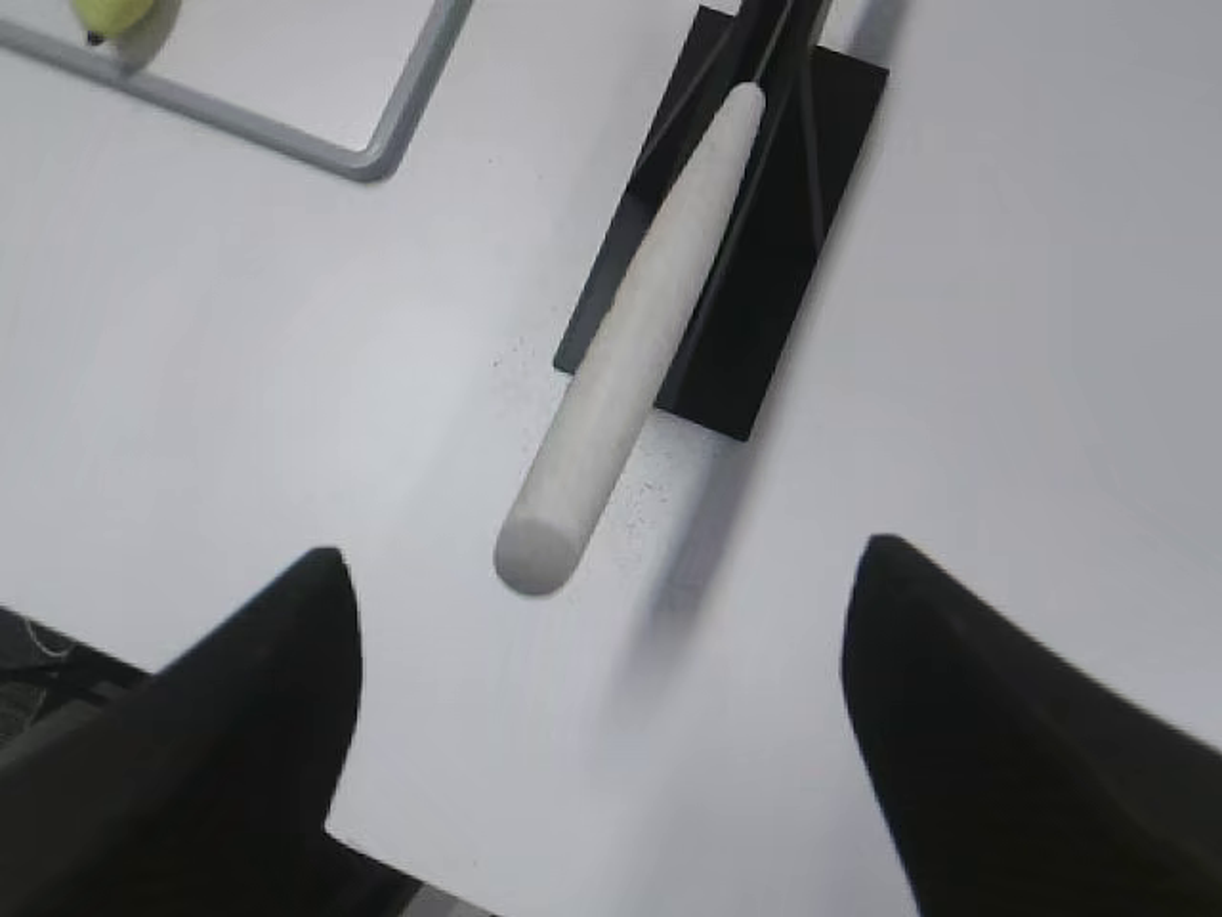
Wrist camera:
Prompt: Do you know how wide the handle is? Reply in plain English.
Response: Approximately 1.8 cm.

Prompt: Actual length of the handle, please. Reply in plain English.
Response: Around 13.1 cm long.

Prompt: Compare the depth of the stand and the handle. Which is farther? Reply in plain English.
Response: It would be the stand.

